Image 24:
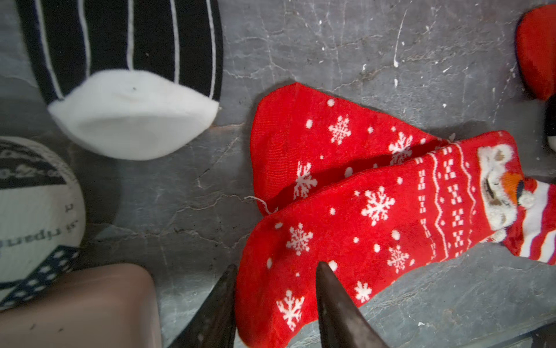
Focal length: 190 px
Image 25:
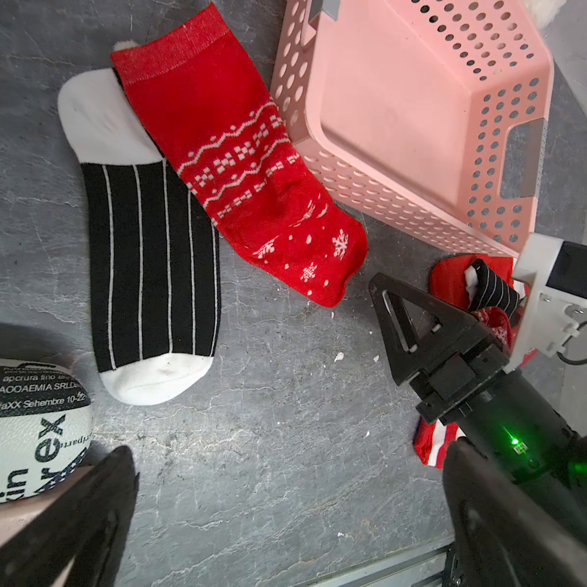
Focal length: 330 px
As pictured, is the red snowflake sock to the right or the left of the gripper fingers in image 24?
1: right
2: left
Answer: 1: right
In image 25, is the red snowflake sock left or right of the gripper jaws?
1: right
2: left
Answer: 2: left
